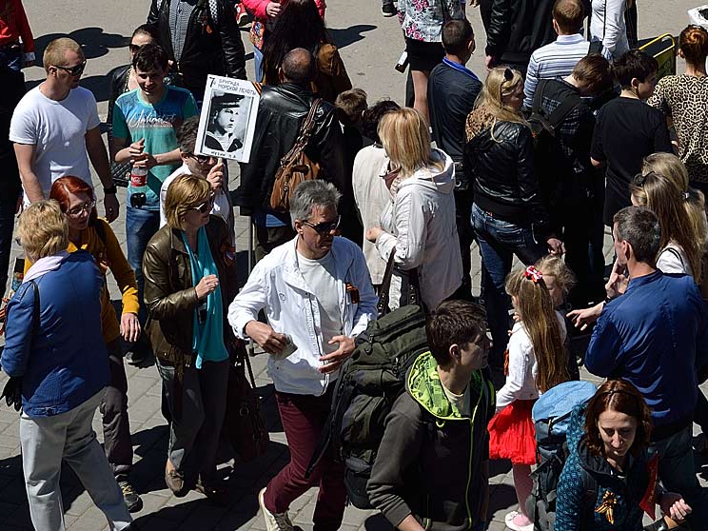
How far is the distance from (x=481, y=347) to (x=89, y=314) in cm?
245

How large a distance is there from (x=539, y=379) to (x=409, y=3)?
30.6 ft

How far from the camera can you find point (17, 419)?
13432 millimetres

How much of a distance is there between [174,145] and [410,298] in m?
2.42

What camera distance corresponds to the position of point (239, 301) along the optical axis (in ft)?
34.8

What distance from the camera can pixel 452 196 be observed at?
12399 mm

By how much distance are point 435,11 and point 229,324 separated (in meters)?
8.55

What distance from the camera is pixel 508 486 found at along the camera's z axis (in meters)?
12.0

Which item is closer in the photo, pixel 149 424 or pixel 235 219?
pixel 149 424

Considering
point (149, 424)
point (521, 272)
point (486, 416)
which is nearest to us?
point (486, 416)

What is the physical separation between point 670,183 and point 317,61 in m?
3.76

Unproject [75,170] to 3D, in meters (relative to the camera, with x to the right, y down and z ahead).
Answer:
(-1.78, -0.61, 13.96)

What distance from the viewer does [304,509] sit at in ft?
38.9

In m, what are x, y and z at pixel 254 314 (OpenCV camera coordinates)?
(-0.48, 0.24, 10.53)

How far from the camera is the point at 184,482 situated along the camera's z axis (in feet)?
39.0

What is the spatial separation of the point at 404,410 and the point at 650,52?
1090 centimetres

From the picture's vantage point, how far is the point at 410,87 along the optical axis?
66.1 feet

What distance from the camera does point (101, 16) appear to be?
28543 millimetres

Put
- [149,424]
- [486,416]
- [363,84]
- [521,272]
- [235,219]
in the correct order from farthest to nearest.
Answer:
[363,84]
[235,219]
[149,424]
[521,272]
[486,416]

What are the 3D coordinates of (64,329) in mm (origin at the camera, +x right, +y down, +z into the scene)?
(-1361, 302, 10232)

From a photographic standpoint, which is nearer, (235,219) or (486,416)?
(486,416)

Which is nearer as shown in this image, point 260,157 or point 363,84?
point 260,157

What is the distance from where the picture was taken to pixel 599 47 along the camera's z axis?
16745 mm
